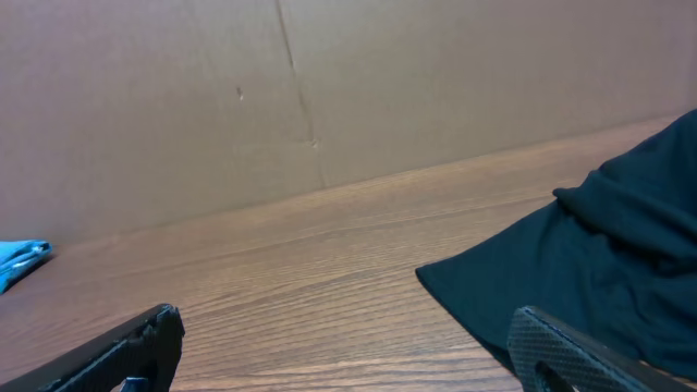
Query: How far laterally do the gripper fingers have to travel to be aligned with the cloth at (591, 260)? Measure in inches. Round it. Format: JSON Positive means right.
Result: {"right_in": 9}
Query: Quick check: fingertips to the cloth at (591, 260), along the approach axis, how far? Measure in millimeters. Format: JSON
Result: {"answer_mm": 192}
